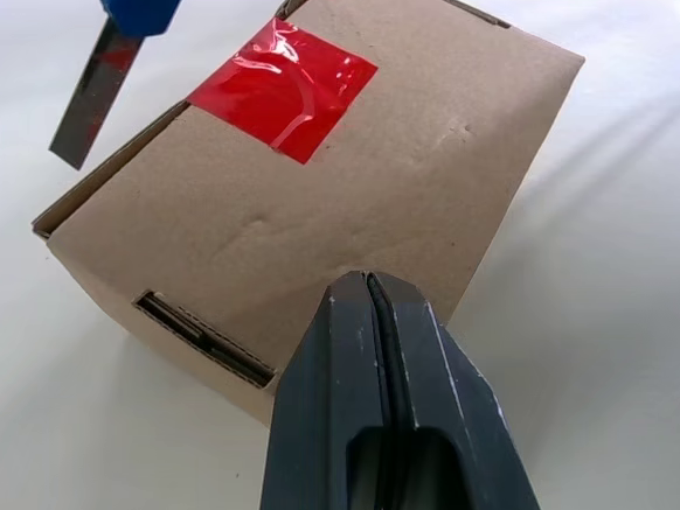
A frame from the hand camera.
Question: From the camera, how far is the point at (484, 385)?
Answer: 6.3 centimeters.

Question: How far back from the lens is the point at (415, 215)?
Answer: Close to 11.2 centimeters.

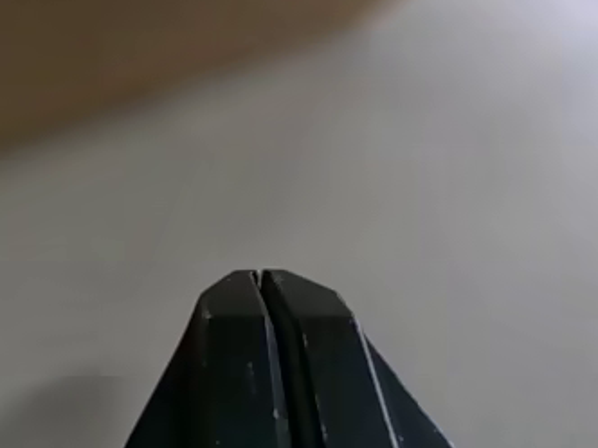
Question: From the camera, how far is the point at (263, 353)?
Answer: 7.0 centimeters.

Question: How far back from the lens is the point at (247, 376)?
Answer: Close to 6.7 centimeters.

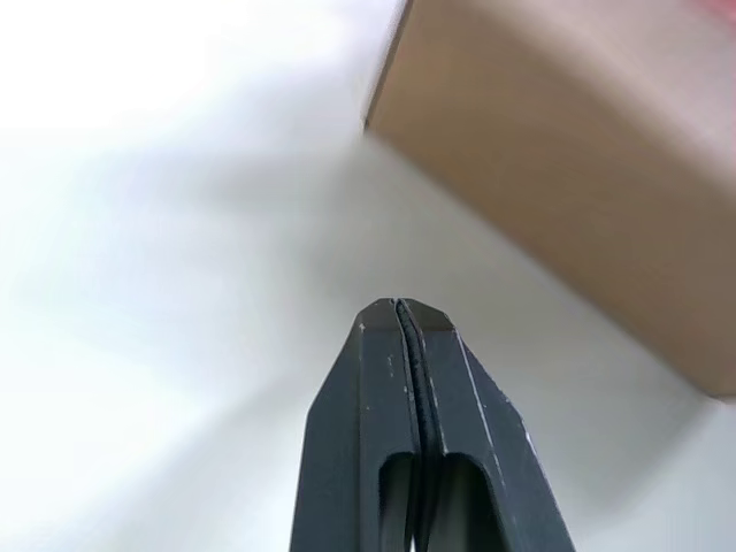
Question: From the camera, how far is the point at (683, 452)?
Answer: 12.1 centimeters.

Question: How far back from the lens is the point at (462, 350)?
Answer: Close to 7.1 centimeters.

